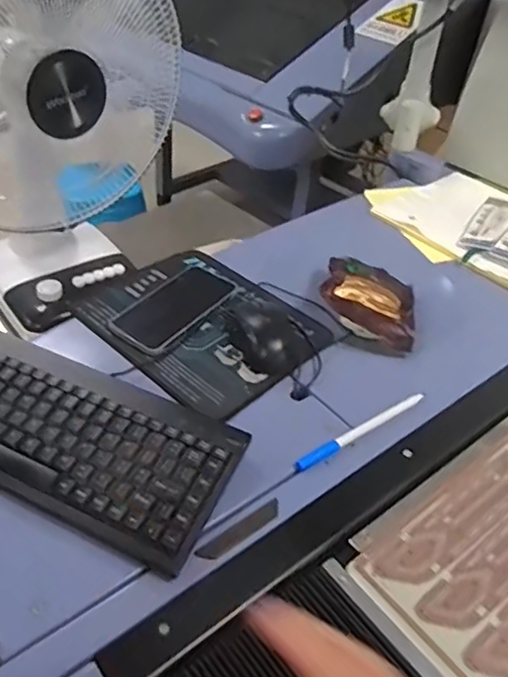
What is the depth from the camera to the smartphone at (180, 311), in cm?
71.2
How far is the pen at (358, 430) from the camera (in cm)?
58.4
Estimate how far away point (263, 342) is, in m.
0.653
